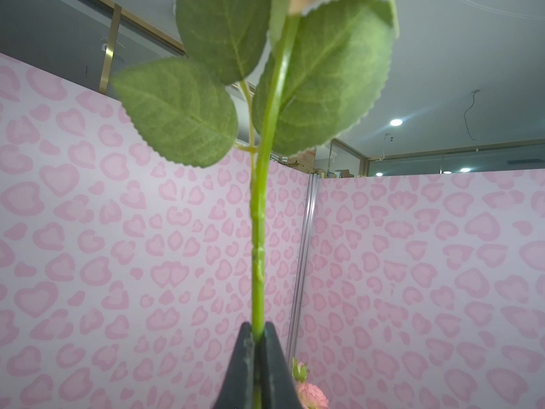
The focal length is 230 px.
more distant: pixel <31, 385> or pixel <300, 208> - Pixel <300, 208>
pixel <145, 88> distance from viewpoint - 73 millimetres
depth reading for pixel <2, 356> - 450 millimetres
